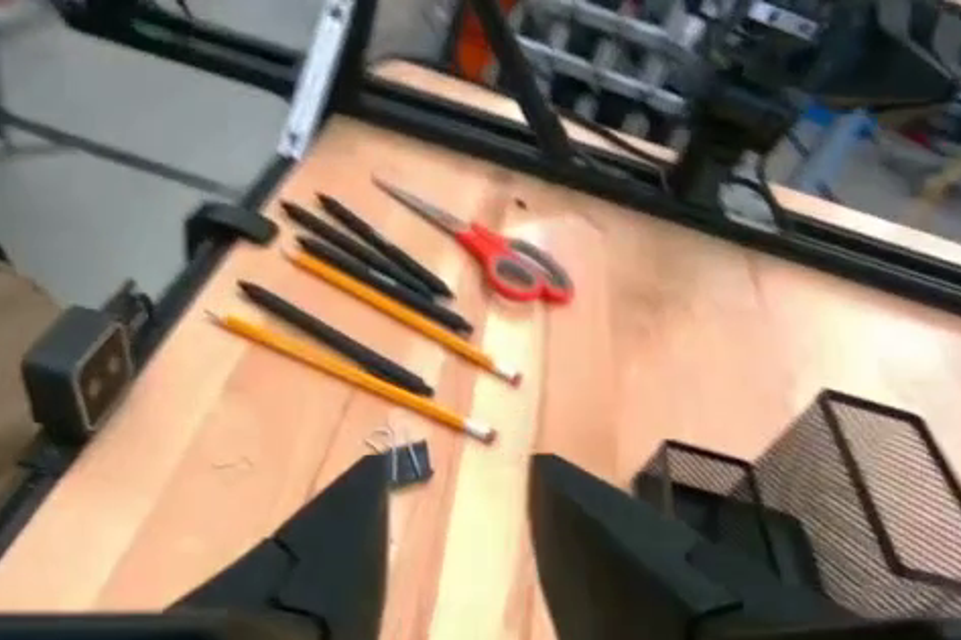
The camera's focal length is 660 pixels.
**Of the two sideways gaps around the black pen seen at column 324, row 334, is the gap to the left border the larger one?
1: no
2: yes**
1

**Should the camera swing left or right to carry the pencil seen at column 283, row 344 away from the centre of the view?
1: left
2: right**
2

**If I flick the black pen seen at column 324, row 334 sideways toward whichever left-or-right border of the image is farthest, does it go right or left?
1: right
2: left**
1

